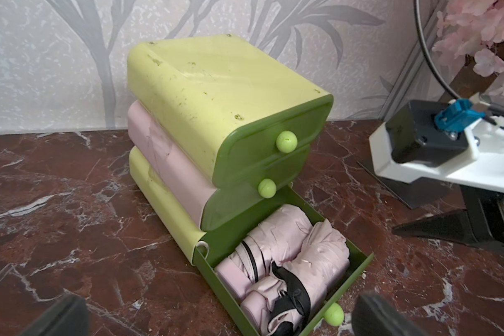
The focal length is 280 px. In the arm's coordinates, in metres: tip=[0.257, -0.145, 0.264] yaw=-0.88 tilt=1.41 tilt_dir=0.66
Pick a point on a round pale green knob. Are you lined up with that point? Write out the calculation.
Round pale green knob: at (286, 140)
Where the gripper would land if lowered vertically: below the image
Error right in the image ≈ 0.087 m
Error up in the image ≈ 0.210 m
Image right, in the arm's axes = (cos(yaw), sin(yaw)) = (cos(-0.88), sin(-0.88)) = (0.637, -0.771)
Image up, in the arm's axes = (-sin(yaw), cos(yaw)) = (0.771, 0.637)
Move = error right * image right + error up * image up = 0.087 * (0.637, -0.771) + 0.210 * (0.771, 0.637) = (0.217, 0.067) m
Goal = tip + move = (0.257, -0.145) + (0.217, 0.067) = (0.474, -0.078) m
Distance to move = sqrt(0.217^2 + 0.067^2) = 0.227 m
Lined up (within 0.02 m)? 0.227 >= 0.02, so no
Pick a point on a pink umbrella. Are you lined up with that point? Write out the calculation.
Pink umbrella: at (272, 242)
Where the gripper would land if lowered vertically: below the image
Error right in the image ≈ 0.109 m
Error up in the image ≈ 0.190 m
Image right, in the arm's axes = (cos(yaw), sin(yaw)) = (cos(-0.88), sin(-0.88)) = (0.637, -0.771)
Image up, in the arm's axes = (-sin(yaw), cos(yaw)) = (0.771, 0.637)
Move = error right * image right + error up * image up = 0.109 * (0.637, -0.771) + 0.190 * (0.771, 0.637) = (0.216, 0.037) m
Goal = tip + move = (0.257, -0.145) + (0.216, 0.037) = (0.473, -0.108) m
Distance to move = sqrt(0.216^2 + 0.037^2) = 0.219 m
Lined up (within 0.02 m)? 0.219 >= 0.02, so no
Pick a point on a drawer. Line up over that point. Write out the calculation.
Drawer: at (217, 92)
Where the gripper would land if lowered vertically: below the image
Error right in the image ≈ 0.004 m
Error up in the image ≈ 0.228 m
Image right, in the arm's axes = (cos(yaw), sin(yaw)) = (cos(-0.88), sin(-0.88)) = (0.637, -0.771)
Image up, in the arm's axes = (-sin(yaw), cos(yaw)) = (0.771, 0.637)
Move = error right * image right + error up * image up = 0.004 * (0.637, -0.771) + 0.228 * (0.771, 0.637) = (0.178, 0.142) m
Goal = tip + move = (0.257, -0.145) + (0.178, 0.142) = (0.435, -0.003) m
Distance to move = sqrt(0.178^2 + 0.142^2) = 0.228 m
Lined up already (within 0.02 m)? 0.228 >= 0.02, so no
